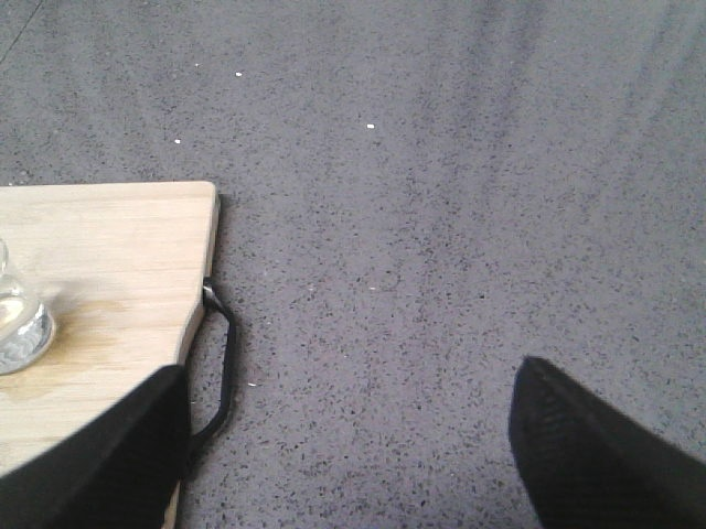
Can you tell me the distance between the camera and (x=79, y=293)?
1.011 ft

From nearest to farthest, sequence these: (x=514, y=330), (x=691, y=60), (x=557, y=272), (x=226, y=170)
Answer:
1. (x=514, y=330)
2. (x=557, y=272)
3. (x=226, y=170)
4. (x=691, y=60)

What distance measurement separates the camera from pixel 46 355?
0.929 ft

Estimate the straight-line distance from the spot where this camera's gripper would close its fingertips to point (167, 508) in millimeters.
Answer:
42

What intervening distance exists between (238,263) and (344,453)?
0.457 ft

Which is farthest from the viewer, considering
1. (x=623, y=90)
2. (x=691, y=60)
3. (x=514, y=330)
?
(x=691, y=60)

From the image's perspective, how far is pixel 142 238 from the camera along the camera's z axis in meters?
0.336

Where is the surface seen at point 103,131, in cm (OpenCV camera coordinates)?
(-20.2, -9.6, 43.2)

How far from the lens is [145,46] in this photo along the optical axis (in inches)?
20.23

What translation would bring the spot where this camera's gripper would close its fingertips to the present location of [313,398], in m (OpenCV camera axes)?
(-0.024, 0.046, 0.171)

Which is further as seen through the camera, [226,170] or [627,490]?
[226,170]

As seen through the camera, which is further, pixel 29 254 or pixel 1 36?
pixel 1 36

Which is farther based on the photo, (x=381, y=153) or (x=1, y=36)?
(x=1, y=36)

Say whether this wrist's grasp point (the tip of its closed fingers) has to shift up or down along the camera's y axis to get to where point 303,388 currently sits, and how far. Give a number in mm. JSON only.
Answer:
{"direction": "down", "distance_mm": 41}

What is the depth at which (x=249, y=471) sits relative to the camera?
0.264 meters

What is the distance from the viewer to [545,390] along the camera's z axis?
98 millimetres

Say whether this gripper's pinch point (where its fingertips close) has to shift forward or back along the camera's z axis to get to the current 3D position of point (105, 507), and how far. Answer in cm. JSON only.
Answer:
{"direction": "back", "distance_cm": 4.2}

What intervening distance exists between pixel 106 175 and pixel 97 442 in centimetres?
35.9

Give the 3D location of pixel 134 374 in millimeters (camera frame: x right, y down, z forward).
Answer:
(-113, 62, 276)

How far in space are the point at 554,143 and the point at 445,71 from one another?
0.421 ft

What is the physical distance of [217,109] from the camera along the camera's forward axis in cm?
45.2

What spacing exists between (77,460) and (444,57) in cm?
49.5

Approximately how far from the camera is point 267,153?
417 millimetres

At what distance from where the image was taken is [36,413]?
26.3cm

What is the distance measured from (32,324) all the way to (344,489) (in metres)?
0.177

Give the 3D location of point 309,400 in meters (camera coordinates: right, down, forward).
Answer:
(-0.025, 0.079, 0.288)

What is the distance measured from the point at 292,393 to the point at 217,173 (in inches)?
7.40
